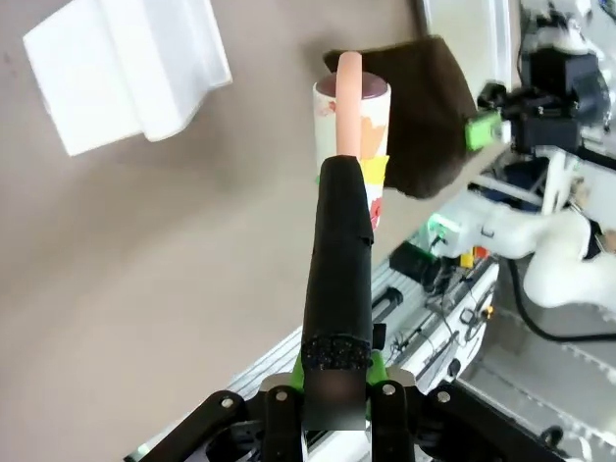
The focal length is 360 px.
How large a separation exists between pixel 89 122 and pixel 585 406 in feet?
11.27

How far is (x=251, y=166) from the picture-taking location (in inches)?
13.35

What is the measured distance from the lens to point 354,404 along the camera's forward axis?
9.6 cm

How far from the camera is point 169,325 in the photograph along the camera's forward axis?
1.121ft

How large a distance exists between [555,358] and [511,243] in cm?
272.2

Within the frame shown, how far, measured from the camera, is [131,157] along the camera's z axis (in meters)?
0.26

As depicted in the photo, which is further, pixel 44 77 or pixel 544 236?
pixel 544 236

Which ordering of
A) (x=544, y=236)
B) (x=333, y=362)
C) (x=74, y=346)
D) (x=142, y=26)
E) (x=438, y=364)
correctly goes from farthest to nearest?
(x=438, y=364) → (x=544, y=236) → (x=74, y=346) → (x=142, y=26) → (x=333, y=362)

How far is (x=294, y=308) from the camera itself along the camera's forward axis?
45.9 cm

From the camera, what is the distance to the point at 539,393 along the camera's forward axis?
233.9cm

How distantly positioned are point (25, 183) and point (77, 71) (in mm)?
98

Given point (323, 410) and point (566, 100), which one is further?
point (566, 100)

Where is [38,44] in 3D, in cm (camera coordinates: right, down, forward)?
(-18.5, -12.9, 16.8)

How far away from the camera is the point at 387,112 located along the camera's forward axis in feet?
0.61

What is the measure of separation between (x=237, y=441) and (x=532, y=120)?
1.015 ft

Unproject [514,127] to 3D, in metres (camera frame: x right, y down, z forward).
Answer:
(0.180, -0.092, 0.266)

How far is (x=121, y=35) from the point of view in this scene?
0.15 m

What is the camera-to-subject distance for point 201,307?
0.36 metres

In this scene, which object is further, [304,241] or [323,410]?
[304,241]

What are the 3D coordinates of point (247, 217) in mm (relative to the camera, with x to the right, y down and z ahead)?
(-61, -14, 358)

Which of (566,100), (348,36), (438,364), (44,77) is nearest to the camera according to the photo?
(44,77)

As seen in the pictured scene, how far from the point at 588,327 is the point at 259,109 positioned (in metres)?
3.69

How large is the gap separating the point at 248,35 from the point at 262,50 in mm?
20
